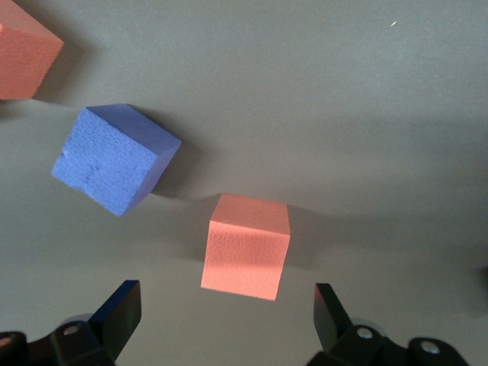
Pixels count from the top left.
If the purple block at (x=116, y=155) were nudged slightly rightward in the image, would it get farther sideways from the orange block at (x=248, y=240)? no
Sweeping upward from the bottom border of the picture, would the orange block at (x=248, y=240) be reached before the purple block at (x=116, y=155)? yes
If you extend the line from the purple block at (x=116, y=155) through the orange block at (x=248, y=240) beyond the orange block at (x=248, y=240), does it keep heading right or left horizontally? right
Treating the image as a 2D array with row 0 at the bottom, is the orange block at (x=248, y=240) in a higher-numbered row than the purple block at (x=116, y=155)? no
